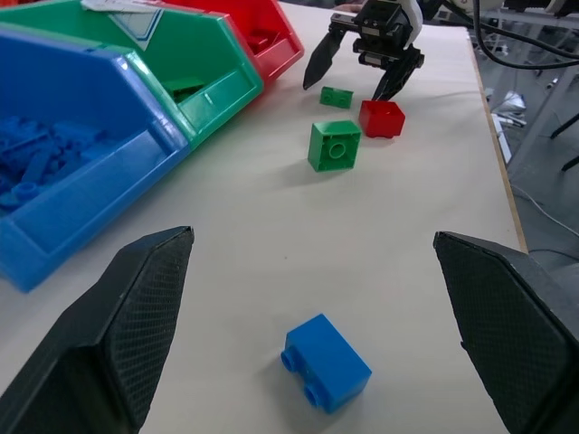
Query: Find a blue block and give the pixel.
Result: <326, 363>
